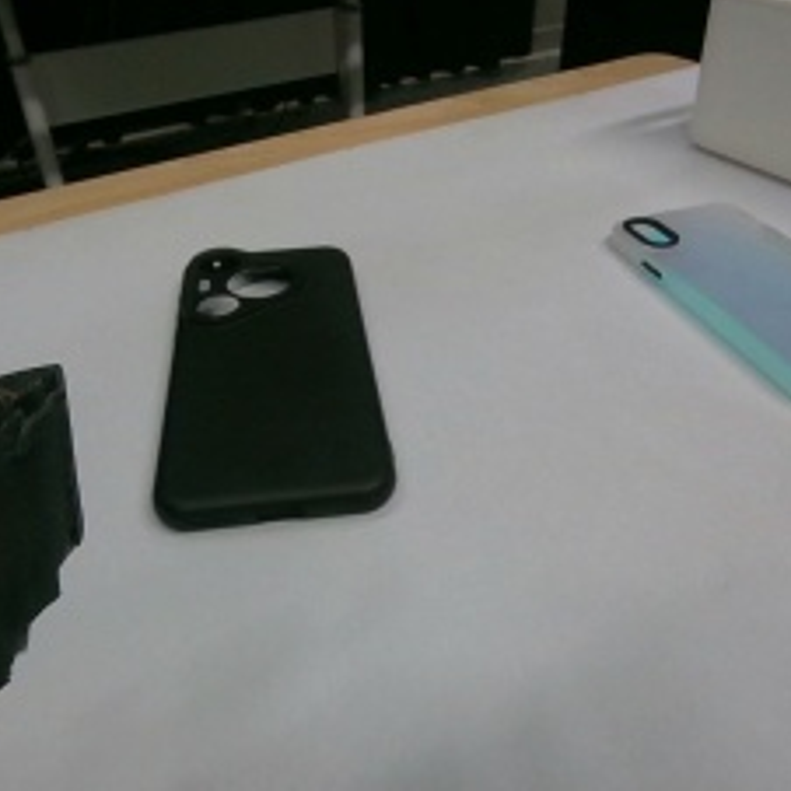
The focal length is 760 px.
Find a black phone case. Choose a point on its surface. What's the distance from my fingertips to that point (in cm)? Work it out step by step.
Where the fingertips would meet: pixel (442, 422), depth: about 11.4 cm
Black phone case: pixel (274, 379), depth: about 28.3 cm
Forward = object depth - fingertip depth = 28.3 - 11.4 = 16.9 cm
Right of the fingertips: about -4.8 cm
Down from the fingertips: about -0.5 cm
Straight-line distance = sqrt(forward^2 + right^2 + down^2) = sqrt(16.9^2 + (-4.8)^2 + (-0.5)^2) = 17.6 cm
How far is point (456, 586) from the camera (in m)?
0.221
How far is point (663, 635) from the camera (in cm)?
20.7
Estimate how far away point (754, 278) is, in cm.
33.8
